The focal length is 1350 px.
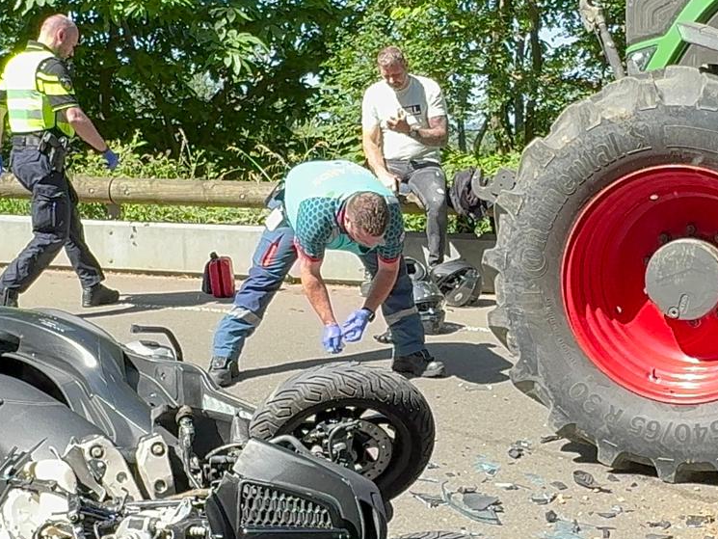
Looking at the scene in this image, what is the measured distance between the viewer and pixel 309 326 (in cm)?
872

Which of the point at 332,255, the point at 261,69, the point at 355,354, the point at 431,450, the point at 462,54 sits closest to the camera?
the point at 431,450

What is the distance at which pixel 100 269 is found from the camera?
9839 mm

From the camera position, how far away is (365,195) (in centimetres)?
640

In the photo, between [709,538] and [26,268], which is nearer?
[709,538]

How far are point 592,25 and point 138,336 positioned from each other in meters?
3.39

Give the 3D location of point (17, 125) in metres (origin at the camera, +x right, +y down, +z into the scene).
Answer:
(-2.33, -0.98, 9.40)

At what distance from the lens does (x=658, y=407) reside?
5.36 metres

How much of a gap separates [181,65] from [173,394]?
12.4m

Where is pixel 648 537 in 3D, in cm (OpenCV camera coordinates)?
(103, 96, 476)

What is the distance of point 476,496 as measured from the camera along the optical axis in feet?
17.2

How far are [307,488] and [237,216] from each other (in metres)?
8.79

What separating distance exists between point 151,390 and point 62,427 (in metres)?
0.44

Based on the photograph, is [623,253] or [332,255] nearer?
[623,253]

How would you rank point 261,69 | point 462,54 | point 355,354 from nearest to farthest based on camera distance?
point 355,354 → point 462,54 → point 261,69

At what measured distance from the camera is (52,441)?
3630mm

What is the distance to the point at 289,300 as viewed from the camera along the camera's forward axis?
31.7 ft

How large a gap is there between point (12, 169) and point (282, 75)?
706 centimetres

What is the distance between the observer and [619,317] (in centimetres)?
572

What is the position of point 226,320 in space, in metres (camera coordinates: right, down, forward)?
(-0.70, 0.27, 7.21)

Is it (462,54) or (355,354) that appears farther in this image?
(462,54)

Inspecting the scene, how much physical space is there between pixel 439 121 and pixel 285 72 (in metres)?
6.77

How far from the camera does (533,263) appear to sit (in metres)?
5.57
